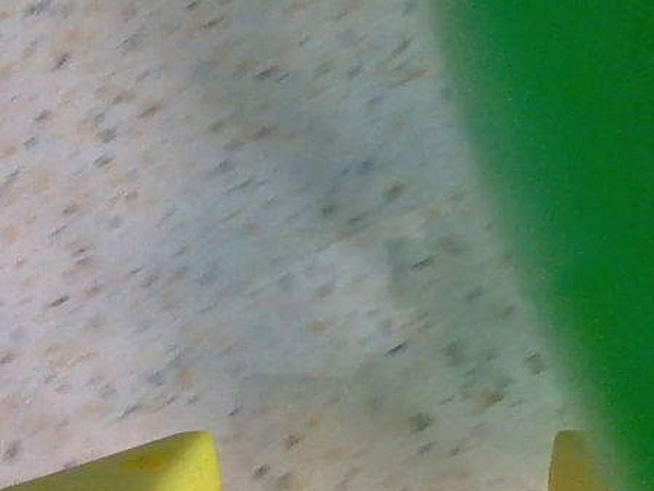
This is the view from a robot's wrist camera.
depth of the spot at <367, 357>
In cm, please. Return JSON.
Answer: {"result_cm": 10.5}
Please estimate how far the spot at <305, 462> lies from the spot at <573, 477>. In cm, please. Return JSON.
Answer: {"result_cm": 4.9}
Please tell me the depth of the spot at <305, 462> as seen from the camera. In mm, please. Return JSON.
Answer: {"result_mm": 107}
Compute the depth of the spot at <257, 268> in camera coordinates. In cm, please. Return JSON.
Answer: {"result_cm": 11.1}
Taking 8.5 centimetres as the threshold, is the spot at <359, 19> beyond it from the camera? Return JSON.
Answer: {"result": true}
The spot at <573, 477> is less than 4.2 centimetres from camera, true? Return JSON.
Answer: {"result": false}
